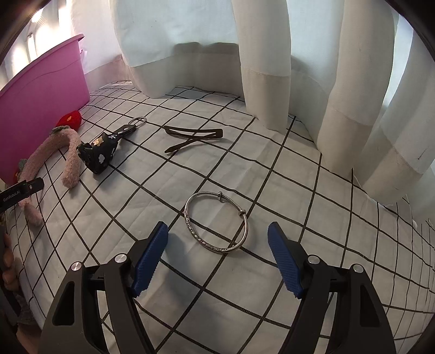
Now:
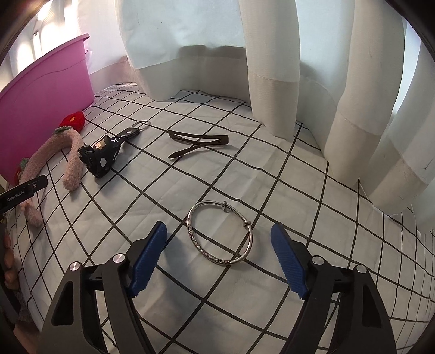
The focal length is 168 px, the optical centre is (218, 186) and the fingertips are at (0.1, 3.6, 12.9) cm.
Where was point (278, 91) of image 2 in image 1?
[270, 86]
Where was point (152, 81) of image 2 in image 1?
[147, 78]
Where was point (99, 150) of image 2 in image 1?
[97, 147]
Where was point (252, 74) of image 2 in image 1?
[245, 69]
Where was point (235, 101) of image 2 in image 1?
[229, 96]
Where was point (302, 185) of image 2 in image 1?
[295, 175]
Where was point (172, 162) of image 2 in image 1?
[169, 156]
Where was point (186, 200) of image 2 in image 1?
[183, 191]
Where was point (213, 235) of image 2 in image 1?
[209, 224]
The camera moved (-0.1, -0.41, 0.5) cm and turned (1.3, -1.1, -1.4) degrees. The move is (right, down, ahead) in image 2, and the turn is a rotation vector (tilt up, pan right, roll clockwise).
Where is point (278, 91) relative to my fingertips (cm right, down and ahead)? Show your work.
Same point in image 1: (270, 86)
Lens distortion: too large to triangulate
Estimated depth ~ 13.7 cm
Right of the camera ~ 5.8 cm
Down from the camera ~ -9.1 cm
Offset = (right, down, depth) - fingertips = (5.8, -9.1, 13.7) - (0.1, 3.6, 12.9) = (5.7, -12.7, 0.8) cm
Is that point where the fingertips would close? no
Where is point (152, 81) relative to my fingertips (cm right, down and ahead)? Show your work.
Same point in image 1: (147, 78)
Lens distortion: too large to triangulate
Estimated depth ~ 22.1 cm
Right of the camera ~ -10.9 cm
Down from the camera ~ -17.2 cm
Offset = (right, down, depth) - fingertips = (-10.9, -17.2, 22.1) - (0.1, 3.6, 12.9) = (-11.0, -20.8, 9.2) cm
Is that point where the fingertips would close? no
